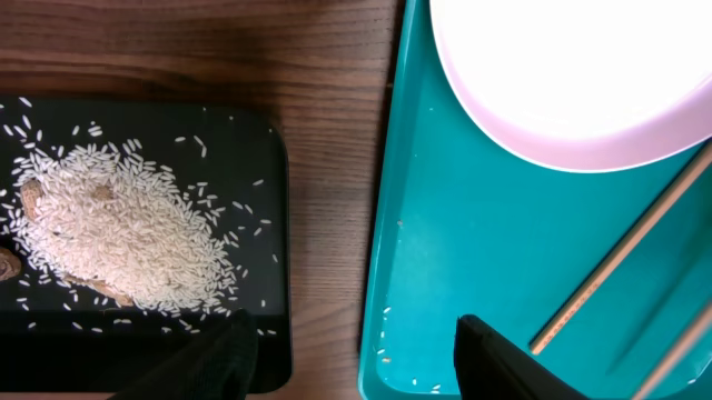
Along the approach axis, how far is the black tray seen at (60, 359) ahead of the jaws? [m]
About 0.099 m.
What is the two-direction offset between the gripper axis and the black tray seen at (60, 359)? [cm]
Shift 20.1 cm left and 13.1 cm down.
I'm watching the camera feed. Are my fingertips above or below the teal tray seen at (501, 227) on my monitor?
In the image, the fingertips are below the teal tray seen at (501, 227).
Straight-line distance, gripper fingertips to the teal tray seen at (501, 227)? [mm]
Something like 164 mm.
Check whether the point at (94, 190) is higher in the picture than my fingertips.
Yes.
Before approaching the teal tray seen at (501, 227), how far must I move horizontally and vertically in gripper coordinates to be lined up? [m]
It's 0.092 m right and 0.044 m down in the gripper's frame.
